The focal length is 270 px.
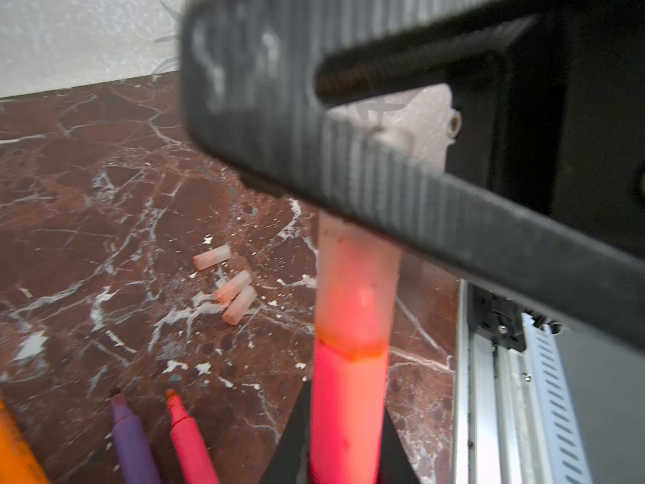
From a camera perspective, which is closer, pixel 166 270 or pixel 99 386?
pixel 99 386

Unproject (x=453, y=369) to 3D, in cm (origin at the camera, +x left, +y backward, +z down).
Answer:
(-14.1, -28.1, 12.7)

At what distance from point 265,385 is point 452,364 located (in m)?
0.20

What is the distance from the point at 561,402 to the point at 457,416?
309 mm

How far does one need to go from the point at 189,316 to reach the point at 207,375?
5.7 cm

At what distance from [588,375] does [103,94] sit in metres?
0.84

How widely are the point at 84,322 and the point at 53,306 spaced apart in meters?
0.03

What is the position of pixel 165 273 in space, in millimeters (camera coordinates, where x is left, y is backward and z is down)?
(159, -289, 30)

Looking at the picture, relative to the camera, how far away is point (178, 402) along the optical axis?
206 millimetres

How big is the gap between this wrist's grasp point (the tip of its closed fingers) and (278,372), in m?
0.17

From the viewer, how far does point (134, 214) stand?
33.3 cm

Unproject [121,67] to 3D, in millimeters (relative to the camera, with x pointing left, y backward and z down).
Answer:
(413, -592, -338)

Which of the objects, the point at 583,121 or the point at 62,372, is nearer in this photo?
the point at 583,121

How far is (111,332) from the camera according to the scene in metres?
0.24

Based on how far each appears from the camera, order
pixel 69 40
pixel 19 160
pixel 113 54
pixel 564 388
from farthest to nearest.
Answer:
pixel 113 54
pixel 69 40
pixel 19 160
pixel 564 388

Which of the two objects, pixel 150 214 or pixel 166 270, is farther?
pixel 150 214

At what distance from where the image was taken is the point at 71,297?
25.4 centimetres

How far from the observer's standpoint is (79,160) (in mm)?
375

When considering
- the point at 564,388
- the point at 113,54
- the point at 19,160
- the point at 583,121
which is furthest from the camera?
the point at 113,54

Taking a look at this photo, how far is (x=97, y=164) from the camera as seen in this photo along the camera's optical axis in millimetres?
379

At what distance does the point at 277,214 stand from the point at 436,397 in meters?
0.28

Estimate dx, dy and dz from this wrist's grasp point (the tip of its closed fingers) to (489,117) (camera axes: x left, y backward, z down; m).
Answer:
(-0.033, 0.033, -0.078)

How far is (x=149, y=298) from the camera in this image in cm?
26.7

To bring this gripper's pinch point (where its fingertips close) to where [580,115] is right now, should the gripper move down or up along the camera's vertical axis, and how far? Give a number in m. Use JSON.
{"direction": "up", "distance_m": 0.071}

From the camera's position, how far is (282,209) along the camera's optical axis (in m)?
0.40

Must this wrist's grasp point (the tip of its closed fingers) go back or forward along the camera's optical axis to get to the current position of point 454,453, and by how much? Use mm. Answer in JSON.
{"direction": "forward", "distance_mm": 133}

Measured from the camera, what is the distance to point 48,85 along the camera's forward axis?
49.2 cm
